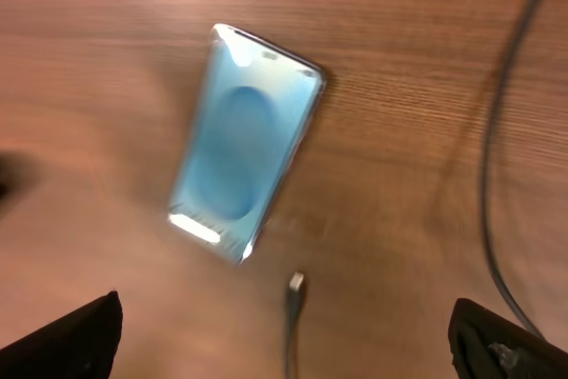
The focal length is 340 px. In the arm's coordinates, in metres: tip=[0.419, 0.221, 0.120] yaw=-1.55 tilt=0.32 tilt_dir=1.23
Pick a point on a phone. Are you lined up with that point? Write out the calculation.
Phone: at (264, 84)
Going straight down, the gripper lands at: (348, 183)
Error right in the picture ~ -0.052 m
Error up in the picture ~ 0.058 m
Picture right, in the arm's axes = (cos(yaw), sin(yaw)) = (cos(-1.55), sin(-1.55)) = (0.021, -1.000)
Picture up, in the arm's axes = (-sin(yaw), cos(yaw)) = (1.000, 0.021)
Move = error right * picture right + error up * picture up = -0.052 * (0.021, -1.000) + 0.058 * (1.000, 0.021) = (0.057, 0.053) m
Target = tip + move = (0.419, 0.221) + (0.057, 0.053) = (0.476, 0.274) m
Distance to move = sqrt(0.057**2 + 0.053**2) = 0.078 m
Lined up (within 0.02 m)? 0.078 >= 0.02, so no
